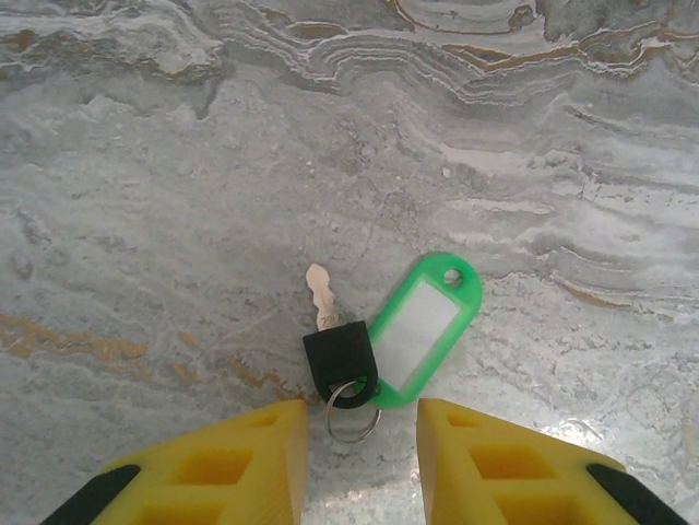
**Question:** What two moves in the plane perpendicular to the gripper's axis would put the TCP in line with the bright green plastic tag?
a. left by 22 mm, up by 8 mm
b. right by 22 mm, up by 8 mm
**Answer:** b.

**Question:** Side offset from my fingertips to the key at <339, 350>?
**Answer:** Left by 6 mm

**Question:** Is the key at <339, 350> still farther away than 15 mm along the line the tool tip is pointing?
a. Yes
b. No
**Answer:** a.

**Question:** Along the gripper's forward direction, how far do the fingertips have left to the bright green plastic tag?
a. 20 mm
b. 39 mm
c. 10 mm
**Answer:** b.

